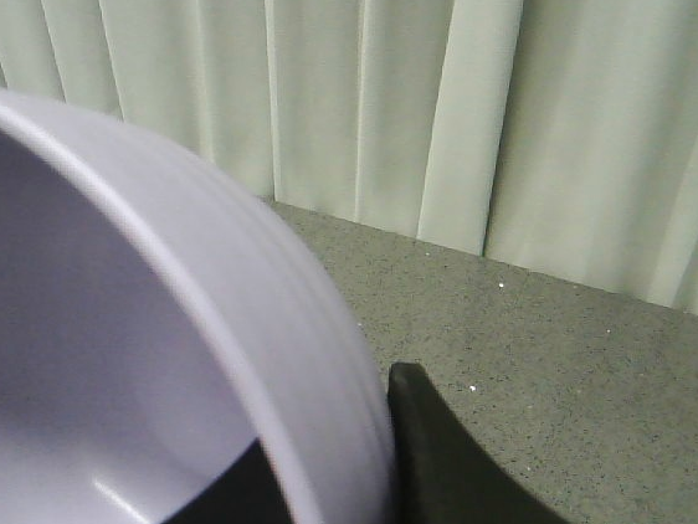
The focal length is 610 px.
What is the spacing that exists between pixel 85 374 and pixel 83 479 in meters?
0.027

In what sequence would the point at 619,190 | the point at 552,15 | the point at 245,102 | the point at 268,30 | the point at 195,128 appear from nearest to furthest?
the point at 552,15 → the point at 619,190 → the point at 268,30 → the point at 245,102 → the point at 195,128

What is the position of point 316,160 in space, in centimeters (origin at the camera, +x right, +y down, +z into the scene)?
(-4.7, -14.4, 87.5)

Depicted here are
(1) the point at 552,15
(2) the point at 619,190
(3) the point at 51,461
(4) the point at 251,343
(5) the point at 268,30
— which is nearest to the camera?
(4) the point at 251,343

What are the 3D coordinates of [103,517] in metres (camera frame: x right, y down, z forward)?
(-0.060, 0.063, 0.156)

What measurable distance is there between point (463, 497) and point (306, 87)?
789 millimetres

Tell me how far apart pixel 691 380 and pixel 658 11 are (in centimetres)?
37.8

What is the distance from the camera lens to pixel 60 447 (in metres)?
0.158

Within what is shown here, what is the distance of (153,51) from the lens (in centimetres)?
90.3

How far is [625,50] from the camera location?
2.103 feet

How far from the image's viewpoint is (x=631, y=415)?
0.607 m

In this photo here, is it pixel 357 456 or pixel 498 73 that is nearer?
pixel 357 456

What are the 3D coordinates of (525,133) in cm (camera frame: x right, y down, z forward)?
(21.3, -15.5, 73.9)

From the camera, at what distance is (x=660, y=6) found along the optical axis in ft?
1.973

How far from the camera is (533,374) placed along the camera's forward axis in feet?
2.138

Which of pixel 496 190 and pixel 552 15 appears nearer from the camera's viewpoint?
pixel 552 15

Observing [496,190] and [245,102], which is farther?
[245,102]

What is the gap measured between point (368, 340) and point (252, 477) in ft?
1.866

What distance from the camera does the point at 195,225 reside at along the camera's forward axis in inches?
3.16

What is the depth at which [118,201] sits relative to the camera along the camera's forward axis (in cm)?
7.5

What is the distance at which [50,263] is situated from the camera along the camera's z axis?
0.142 metres

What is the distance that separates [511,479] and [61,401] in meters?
0.120

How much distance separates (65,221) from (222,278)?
0.073 metres
